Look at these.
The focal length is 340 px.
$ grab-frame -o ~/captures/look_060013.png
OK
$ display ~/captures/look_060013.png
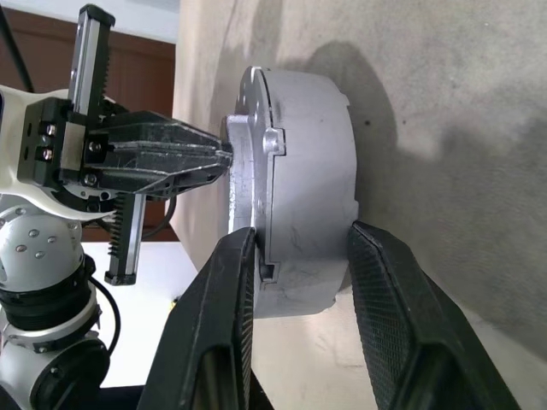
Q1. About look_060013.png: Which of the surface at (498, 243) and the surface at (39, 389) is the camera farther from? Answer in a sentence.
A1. Looking at the surface at (498, 243) and the surface at (39, 389), the one further back is the surface at (39, 389).

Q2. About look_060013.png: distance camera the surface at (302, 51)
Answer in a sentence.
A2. Relative to the camera, the surface at (302, 51) sits at a depth of 15.2 cm.

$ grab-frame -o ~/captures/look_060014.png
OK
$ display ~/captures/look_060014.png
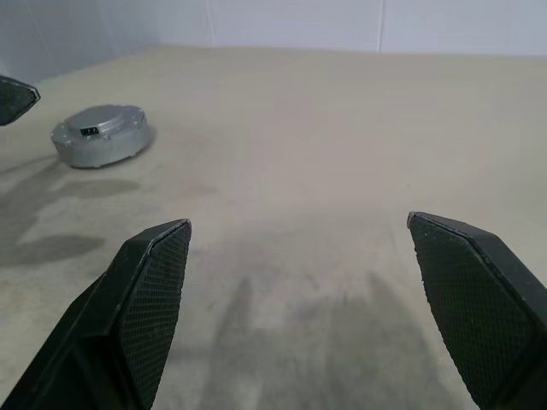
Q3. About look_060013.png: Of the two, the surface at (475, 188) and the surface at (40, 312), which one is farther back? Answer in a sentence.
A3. Seen from the camera, of the surface at (475, 188) and the surface at (40, 312) the further one is the surface at (40, 312).

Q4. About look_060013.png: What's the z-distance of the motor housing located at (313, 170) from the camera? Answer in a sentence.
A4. Relative to the camera, the motor housing located at (313, 170) sits at a depth of 8.8 cm.

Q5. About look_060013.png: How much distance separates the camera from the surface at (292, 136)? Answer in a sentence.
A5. From where the picture was taken, the surface at (292, 136) is about 8.8 cm away.

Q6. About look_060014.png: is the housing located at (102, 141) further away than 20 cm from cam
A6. yep

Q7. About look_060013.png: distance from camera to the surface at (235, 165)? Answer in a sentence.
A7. The picture puts the surface at (235, 165) at a depth of 10.8 cm.

